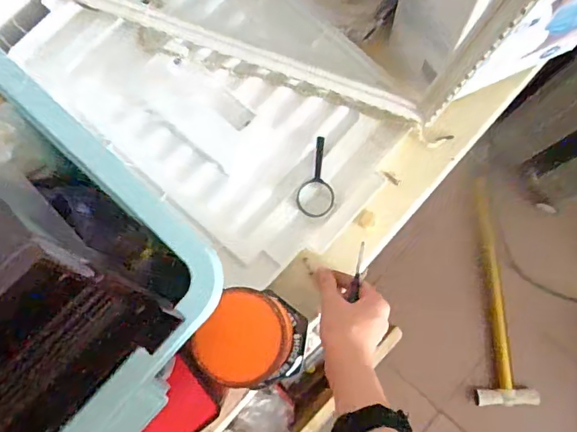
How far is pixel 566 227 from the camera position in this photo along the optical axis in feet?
4.102

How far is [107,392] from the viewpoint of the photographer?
1.074ft

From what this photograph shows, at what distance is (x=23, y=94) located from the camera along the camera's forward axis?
361 mm

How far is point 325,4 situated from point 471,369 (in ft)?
3.063

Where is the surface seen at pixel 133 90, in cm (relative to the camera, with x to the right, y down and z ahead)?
(-17.9, -14.4, 56.6)

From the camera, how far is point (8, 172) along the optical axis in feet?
1.284

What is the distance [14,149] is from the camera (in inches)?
16.13

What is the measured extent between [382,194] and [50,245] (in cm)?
35.9

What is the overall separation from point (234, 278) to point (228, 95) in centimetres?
21.4

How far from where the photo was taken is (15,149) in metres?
0.410

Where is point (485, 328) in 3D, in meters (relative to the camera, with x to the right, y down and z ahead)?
(0.469, 0.268, 1.171)

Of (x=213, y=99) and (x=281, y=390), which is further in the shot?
(x=281, y=390)

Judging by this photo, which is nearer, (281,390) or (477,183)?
(281,390)

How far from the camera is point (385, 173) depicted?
22.83 inches

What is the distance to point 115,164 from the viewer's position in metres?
0.372

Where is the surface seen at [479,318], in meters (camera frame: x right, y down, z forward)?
(0.457, 0.247, 1.178)

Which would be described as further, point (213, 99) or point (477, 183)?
point (477, 183)

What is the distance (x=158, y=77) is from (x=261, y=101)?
4.85 inches

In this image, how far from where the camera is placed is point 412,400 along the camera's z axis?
44.39 inches

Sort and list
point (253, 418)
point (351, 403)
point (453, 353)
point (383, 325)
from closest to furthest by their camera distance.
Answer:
1. point (351, 403)
2. point (383, 325)
3. point (253, 418)
4. point (453, 353)

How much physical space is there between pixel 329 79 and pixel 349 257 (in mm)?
214

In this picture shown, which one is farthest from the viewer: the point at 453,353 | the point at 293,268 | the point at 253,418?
the point at 453,353

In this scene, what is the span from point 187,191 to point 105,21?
231 millimetres
